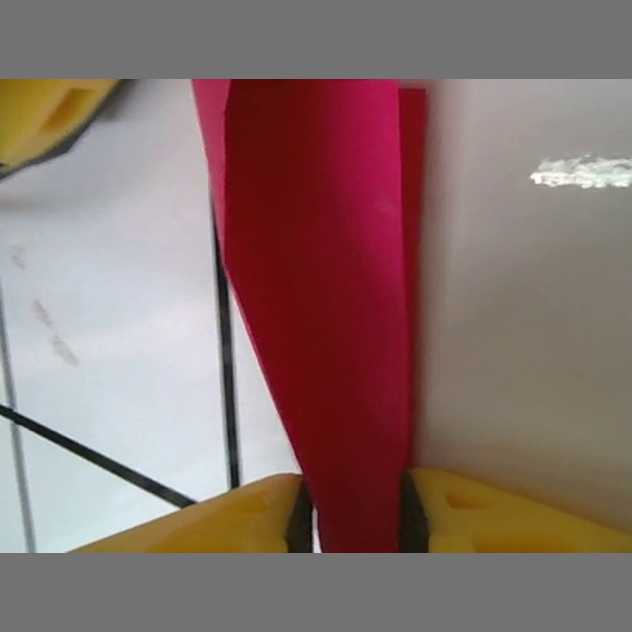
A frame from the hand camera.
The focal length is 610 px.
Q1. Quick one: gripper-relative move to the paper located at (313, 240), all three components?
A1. left by 0.3 inches, up by 1.5 inches, forward by 0.5 inches

